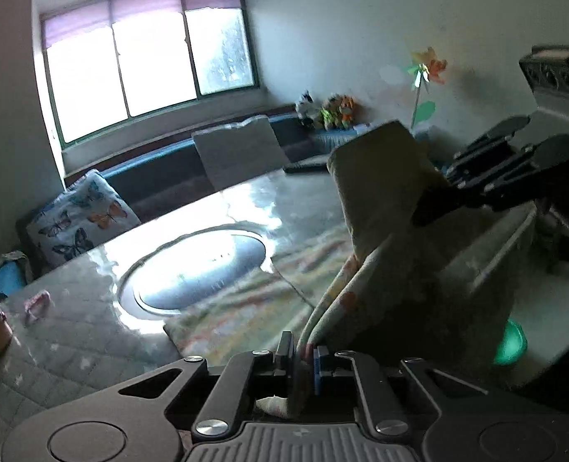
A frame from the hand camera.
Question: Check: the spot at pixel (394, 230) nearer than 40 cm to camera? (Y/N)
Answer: Y

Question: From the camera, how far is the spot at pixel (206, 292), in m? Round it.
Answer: Somewhere near 0.43 m.

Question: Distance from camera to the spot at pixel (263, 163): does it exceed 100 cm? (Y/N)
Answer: Y

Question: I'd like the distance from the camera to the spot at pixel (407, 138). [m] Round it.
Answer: Somewhere near 0.21 m.

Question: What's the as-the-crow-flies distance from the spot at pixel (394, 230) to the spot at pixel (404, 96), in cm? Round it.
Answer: I get 195 cm.

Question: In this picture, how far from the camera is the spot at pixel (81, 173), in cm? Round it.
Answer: Depth: 196 cm.

